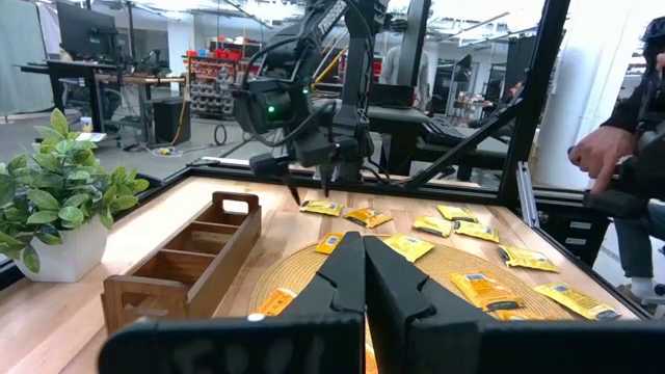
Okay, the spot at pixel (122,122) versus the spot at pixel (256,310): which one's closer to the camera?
spot at pixel (256,310)

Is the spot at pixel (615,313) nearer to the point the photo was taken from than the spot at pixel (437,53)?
yes

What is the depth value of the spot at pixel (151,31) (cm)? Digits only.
425

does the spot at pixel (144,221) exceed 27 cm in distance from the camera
yes

